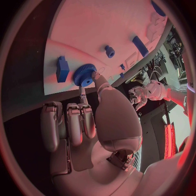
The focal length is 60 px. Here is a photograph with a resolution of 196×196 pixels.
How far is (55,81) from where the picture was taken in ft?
0.302

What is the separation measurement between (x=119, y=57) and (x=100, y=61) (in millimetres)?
54

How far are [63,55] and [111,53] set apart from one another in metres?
0.074

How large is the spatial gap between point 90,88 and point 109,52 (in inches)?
7.55

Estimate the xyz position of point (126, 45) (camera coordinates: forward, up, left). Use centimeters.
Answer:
(9.1, 9.3, -6.6)

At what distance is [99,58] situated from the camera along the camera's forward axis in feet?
0.299

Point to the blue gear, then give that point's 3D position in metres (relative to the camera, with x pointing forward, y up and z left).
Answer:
(84, 75), at (0.116, 0.040, 0.026)

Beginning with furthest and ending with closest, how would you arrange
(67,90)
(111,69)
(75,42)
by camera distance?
(111,69) > (67,90) > (75,42)

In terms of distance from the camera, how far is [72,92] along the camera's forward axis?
190 mm

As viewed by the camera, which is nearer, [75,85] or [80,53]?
[80,53]

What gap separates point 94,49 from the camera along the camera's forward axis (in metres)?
0.069

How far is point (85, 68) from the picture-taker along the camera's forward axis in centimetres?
10.5

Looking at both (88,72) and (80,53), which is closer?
(80,53)

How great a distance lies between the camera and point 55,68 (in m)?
0.070

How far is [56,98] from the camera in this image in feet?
0.497

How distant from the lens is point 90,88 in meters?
0.251

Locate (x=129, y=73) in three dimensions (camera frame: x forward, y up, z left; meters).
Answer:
(0.407, 0.167, -0.281)

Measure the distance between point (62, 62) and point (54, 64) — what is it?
0.021 meters
